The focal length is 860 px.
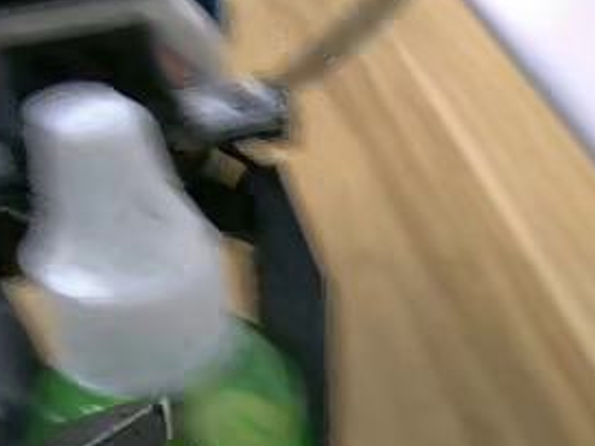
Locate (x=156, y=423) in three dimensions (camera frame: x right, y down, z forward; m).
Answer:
(-0.016, 0.024, 0.101)

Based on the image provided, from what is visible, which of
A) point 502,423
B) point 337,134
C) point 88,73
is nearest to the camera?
point 88,73

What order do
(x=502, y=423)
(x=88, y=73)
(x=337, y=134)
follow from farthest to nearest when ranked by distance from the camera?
(x=337, y=134) → (x=502, y=423) → (x=88, y=73)

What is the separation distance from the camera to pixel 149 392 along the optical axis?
13.0cm

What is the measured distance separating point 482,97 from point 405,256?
112mm

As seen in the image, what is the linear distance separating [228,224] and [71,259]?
0.08 m

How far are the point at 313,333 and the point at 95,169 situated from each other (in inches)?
2.26

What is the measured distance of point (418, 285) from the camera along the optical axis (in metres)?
0.34

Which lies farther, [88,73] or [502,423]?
[502,423]

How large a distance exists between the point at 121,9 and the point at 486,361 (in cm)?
18.6

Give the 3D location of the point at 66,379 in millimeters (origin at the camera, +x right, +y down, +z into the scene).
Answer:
(-36, 25, 135)

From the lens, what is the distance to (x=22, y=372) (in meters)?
0.16

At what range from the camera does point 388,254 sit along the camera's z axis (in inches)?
13.84

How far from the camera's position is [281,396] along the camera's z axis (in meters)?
0.14

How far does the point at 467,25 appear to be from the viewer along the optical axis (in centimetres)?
46.7

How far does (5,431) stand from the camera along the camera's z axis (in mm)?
154

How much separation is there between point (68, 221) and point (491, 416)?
0.664 ft

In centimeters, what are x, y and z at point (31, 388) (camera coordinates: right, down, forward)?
(-4.7, 2.9, 15.4)

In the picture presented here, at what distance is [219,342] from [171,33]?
0.08 meters

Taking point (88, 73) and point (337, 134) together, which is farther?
point (337, 134)

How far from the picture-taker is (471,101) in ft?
1.37

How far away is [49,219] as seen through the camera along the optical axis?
122mm

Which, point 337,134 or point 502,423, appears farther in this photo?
point 337,134
